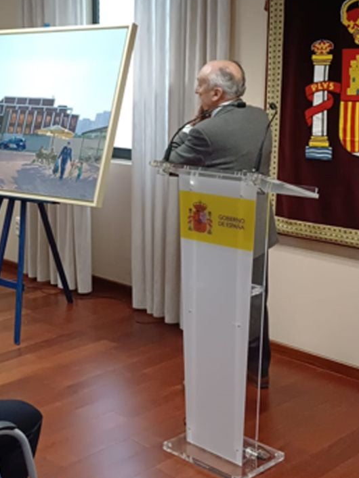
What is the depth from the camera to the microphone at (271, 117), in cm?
268.9
